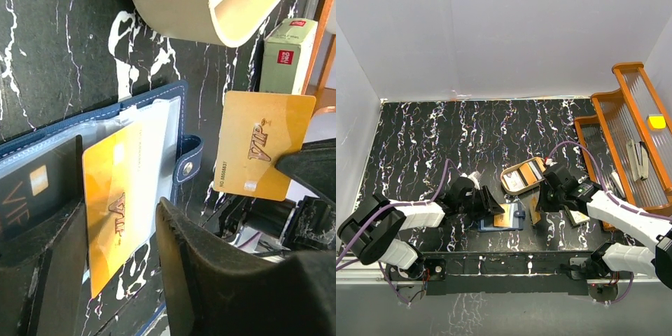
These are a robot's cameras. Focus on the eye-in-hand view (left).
**Question:** Is the tool tip left of the navy card holder at x=152, y=102?
**Answer:** Yes.

**Question:** Tell me the sideways offset of the orange credit card at x=115, y=201 relative to the end effector. Roughly is fine.
**Answer:** Left: 3 millimetres.

**Question:** please estimate depth for the orange credit card at x=115, y=201
Roughly is fine.
**Answer:** 151 millimetres.

**Question:** Which way is the red label at x=287, y=52 from the fingertips, left or right, and how far? Roughly is fine.
**Answer:** Right: 151 millimetres.

**Question:** Identify whether the black card at x=16, y=201 is left or right of the gripper in the image.
**Answer:** Left.

